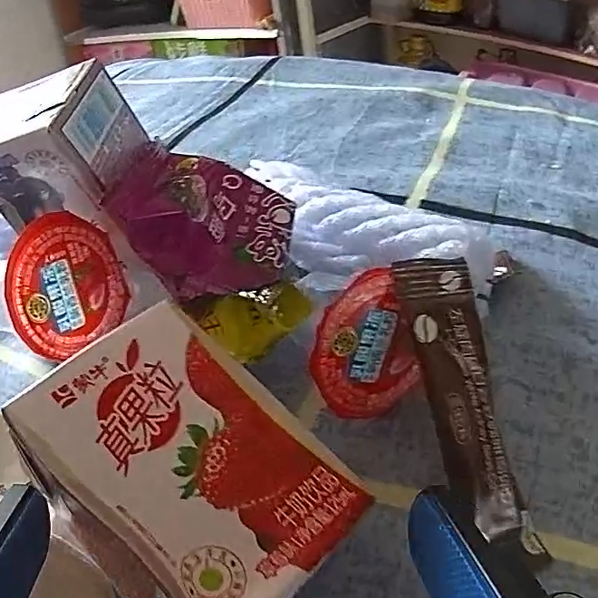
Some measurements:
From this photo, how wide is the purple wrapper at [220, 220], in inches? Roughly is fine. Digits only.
2

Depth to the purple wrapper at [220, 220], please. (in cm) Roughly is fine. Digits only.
16

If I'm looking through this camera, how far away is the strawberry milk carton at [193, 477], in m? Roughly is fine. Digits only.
0.12

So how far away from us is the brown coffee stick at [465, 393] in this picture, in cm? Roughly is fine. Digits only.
14

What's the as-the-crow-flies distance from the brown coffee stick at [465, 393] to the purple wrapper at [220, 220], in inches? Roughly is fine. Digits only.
3

